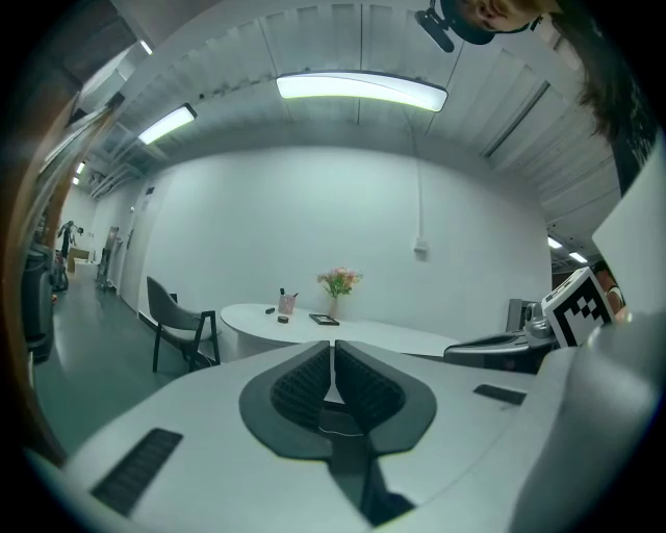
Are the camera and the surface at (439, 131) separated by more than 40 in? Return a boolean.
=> True
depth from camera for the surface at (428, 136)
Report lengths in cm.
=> 129.1 cm.
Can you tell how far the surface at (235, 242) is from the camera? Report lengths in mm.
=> 1260 mm.
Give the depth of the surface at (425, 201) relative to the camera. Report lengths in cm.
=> 117.3 cm.
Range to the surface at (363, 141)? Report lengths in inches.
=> 52.2 in.
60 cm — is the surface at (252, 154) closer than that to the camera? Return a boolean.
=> False
